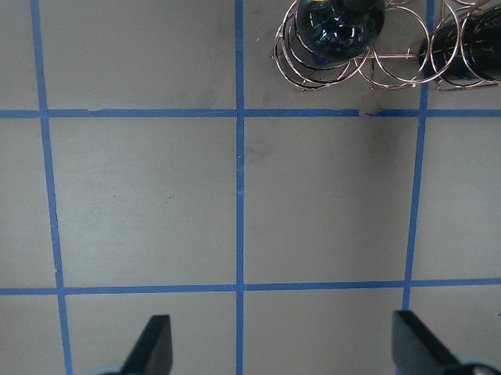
For alignment with the bottle @ (338, 29), how should the TCP move across and up or down in its own frame? Answer: 54 millimetres to the right and 169 millimetres up.
How much more must the gripper move forward for its fingers to be level with the bottle @ (338, 29)? Answer: 134 millimetres.
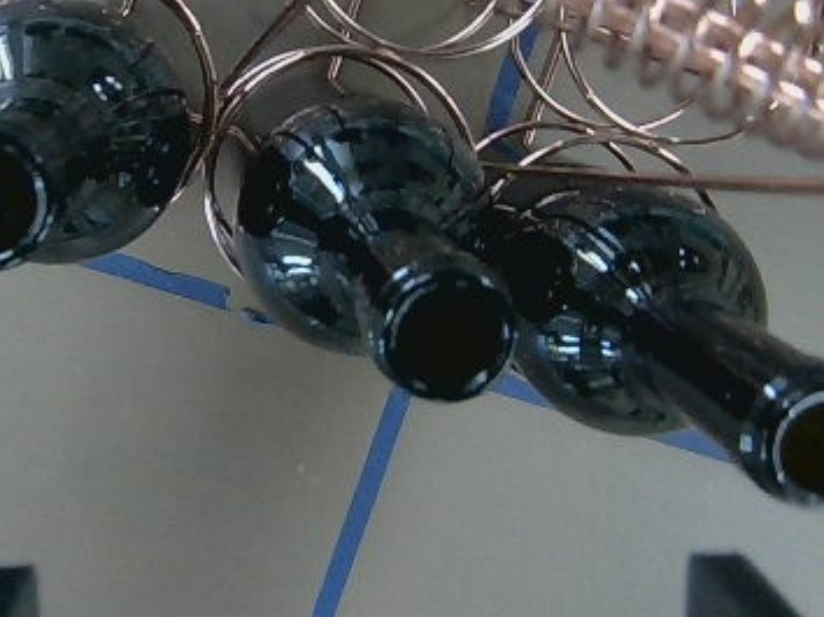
How much more must the gripper move forward for its fingers to be level with the bottle @ (354, 217)? Answer: 107 millimetres.
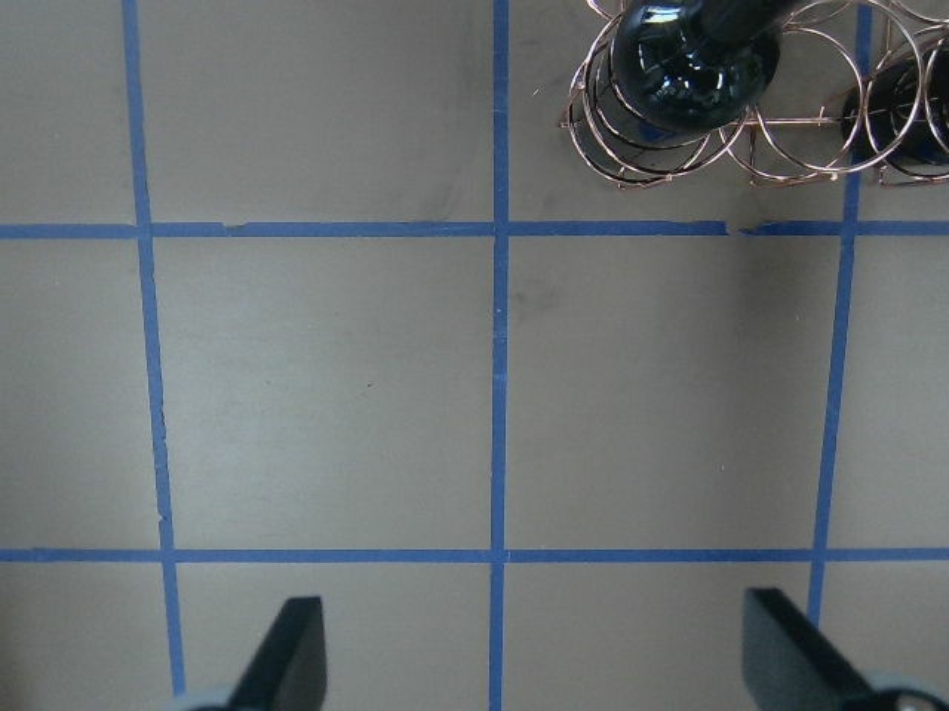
How much more must the gripper move forward for its fingers to be level with the bottle @ (690, 62)? Answer: 134 millimetres.
